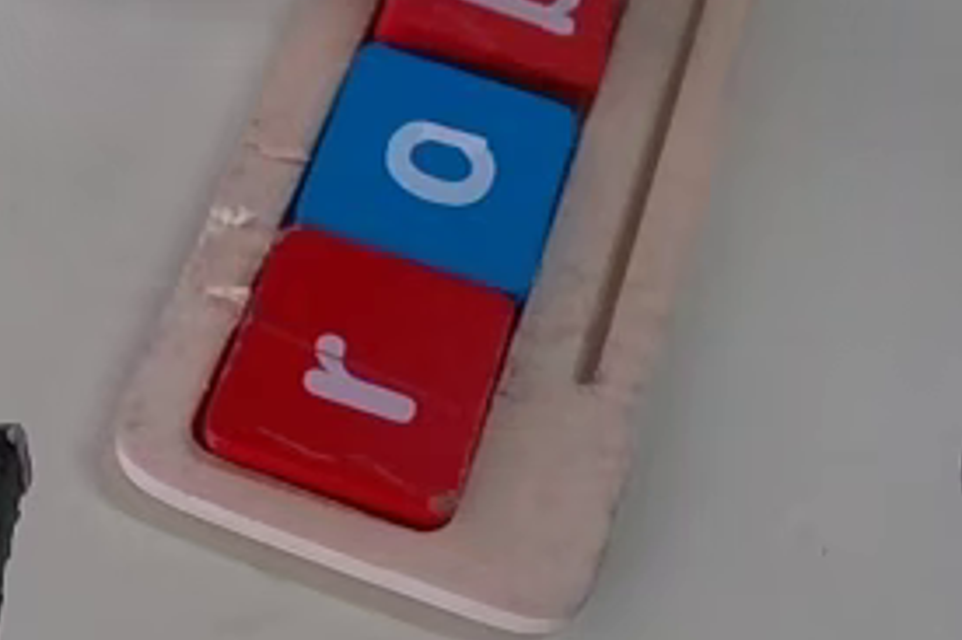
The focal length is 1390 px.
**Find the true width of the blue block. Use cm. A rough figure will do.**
3 centimetres.

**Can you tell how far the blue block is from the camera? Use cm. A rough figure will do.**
17 centimetres.

